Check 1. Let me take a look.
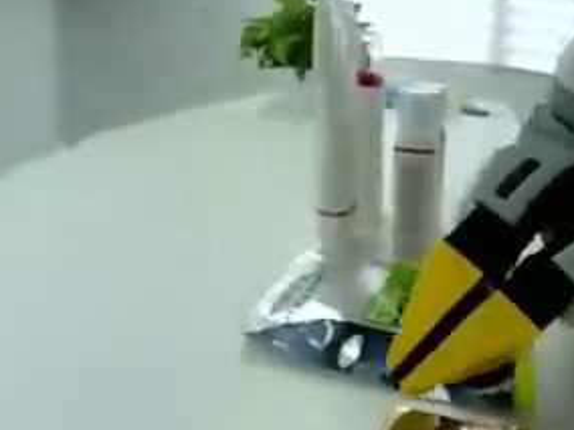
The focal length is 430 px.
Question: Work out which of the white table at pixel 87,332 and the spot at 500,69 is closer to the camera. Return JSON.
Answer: {"value": "white table at pixel 87,332"}

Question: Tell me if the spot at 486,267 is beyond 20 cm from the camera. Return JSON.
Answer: {"value": false}

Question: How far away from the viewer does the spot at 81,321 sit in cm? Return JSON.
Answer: {"value_cm": 26.1}

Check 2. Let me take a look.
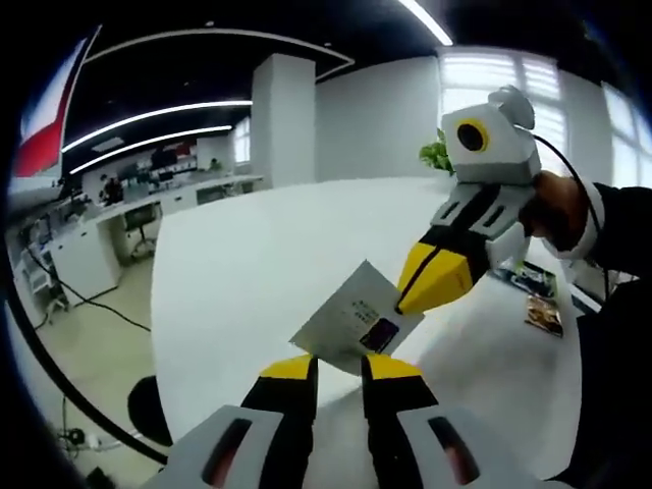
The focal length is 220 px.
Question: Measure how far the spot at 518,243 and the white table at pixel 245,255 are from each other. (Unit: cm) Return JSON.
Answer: {"value_cm": 34.8}

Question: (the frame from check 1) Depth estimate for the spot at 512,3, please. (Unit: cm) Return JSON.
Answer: {"value_cm": 195.6}

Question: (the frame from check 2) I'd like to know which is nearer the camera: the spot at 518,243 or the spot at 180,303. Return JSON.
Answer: {"value": "spot at 518,243"}

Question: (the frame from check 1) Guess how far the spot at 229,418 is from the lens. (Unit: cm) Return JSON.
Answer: {"value_cm": 17.5}

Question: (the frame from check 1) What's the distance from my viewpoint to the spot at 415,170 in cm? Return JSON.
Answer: {"value_cm": 27.3}

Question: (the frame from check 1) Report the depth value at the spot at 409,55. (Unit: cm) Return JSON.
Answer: {"value_cm": 230.8}

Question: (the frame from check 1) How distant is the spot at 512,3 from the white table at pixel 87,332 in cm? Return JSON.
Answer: {"value_cm": 251.3}

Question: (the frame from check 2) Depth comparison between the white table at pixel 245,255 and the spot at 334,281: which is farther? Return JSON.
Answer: {"value": "white table at pixel 245,255"}

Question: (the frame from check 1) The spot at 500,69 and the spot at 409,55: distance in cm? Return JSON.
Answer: {"value_cm": 52.4}

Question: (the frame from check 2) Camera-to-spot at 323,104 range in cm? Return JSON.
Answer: {"value_cm": 316.9}

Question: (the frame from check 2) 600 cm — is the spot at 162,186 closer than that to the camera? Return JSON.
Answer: {"value": true}

